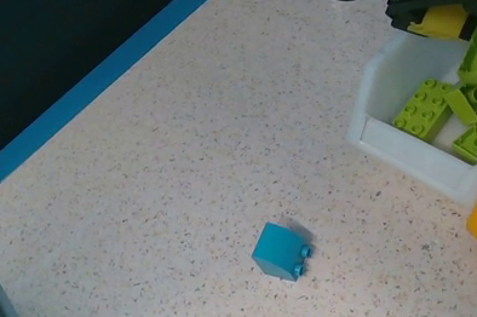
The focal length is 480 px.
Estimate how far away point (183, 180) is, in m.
0.47
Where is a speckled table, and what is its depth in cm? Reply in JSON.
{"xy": [159, 121], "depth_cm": 53.5}
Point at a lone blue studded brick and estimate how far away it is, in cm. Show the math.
Location: (280, 251)
Opposite edges: (257, 239), (307, 260)
Size in pixels = √((307 - 257)² + (260 - 239)²) = 54 px
True size ≈ 4.3 cm
Distance = focal length × true size / size in pixels = 480 × 4.3 / 54 = 38.2 cm
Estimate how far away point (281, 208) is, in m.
0.41
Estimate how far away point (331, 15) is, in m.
0.53
